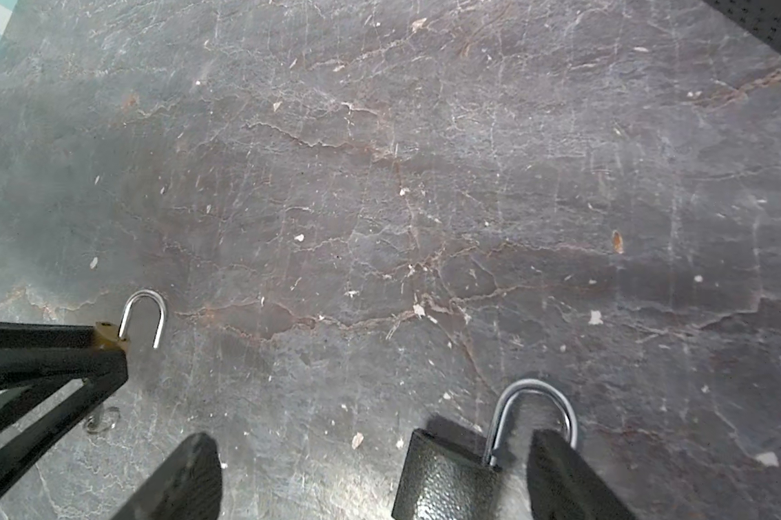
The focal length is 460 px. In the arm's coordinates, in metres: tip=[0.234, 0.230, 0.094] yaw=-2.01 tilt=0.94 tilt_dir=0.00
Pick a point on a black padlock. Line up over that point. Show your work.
Black padlock: pixel (445, 496)
Spot straight below the gripper: (486, 433)
Error right in the picture ~ -0.014 m
Error up in the picture ~ -0.018 m
Picture right, in the arm's axes = (cos(yaw), sin(yaw)) = (cos(-2.01), sin(-2.01)) = (-0.425, -0.905)
Picture up, in the arm's axes = (-sin(yaw), cos(yaw)) = (0.905, -0.425)
Move = error right * picture right + error up * picture up = -0.014 * (-0.425, -0.905) + (-0.018) * (0.905, -0.425) = (-0.010, 0.020) m
Goal = tip + move = (0.234, 0.230) + (-0.010, 0.020) = (0.224, 0.250) m
Length of the move = sqrt((-0.010)**2 + 0.020**2) = 0.022 m
Lined up to begin with (within 0.02 m)? 0.022 >= 0.02, so no
